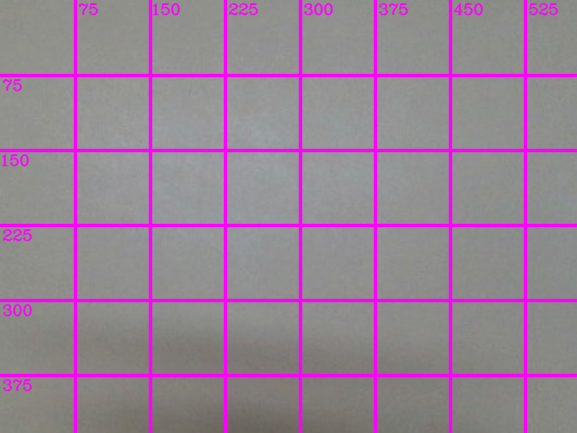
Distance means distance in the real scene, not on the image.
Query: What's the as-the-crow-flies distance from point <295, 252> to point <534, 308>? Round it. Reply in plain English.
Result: In the real scene, point <295, 252> and point <534, 308> are separated by 9 inches, point to point.
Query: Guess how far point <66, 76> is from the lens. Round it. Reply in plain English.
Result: Looking through the camera, point <66, 76> is about 22 inches away.
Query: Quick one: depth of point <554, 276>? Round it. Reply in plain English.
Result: Measured from the camera, point <554, 276> is 24 inches away.
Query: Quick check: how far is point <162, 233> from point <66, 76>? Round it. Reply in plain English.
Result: distance from point <162, 233> to point <66, 76> is roughly 7 inches
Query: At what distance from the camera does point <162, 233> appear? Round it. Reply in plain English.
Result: The camera is separated from point <162, 233> by 23 inches.
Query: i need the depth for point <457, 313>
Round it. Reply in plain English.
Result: The distance between the lens and point <457, 313> is 24 inches.
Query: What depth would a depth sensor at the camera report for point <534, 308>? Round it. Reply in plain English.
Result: Looking through the camera, point <534, 308> is about 24 inches away.
